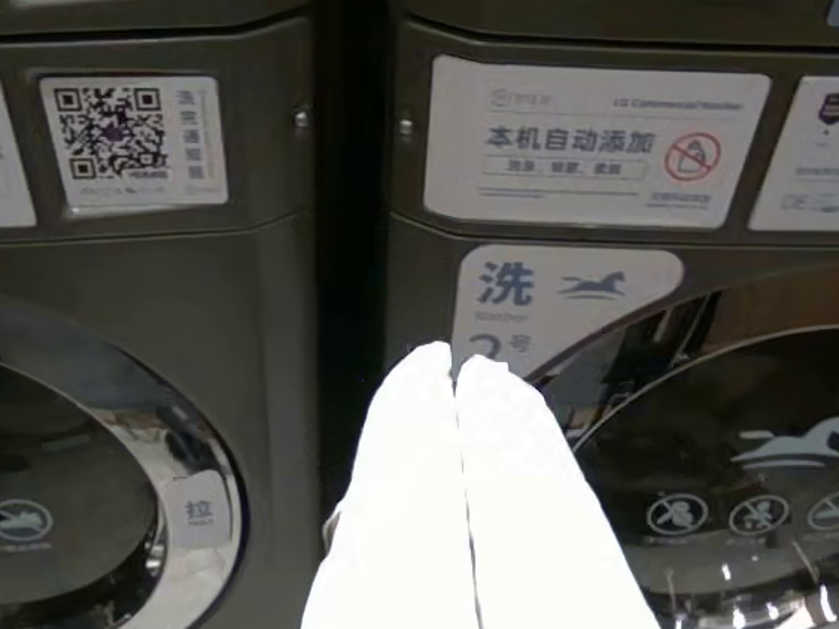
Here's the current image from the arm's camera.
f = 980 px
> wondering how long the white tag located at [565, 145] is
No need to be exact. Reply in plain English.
In the real world, the longest dimension of the white tag located at [565, 145] is about 19 centimetres.
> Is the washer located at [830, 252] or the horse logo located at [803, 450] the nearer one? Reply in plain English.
When the washer located at [830, 252] and the horse logo located at [803, 450] are compared by distance to the camera, the closer is the washer.
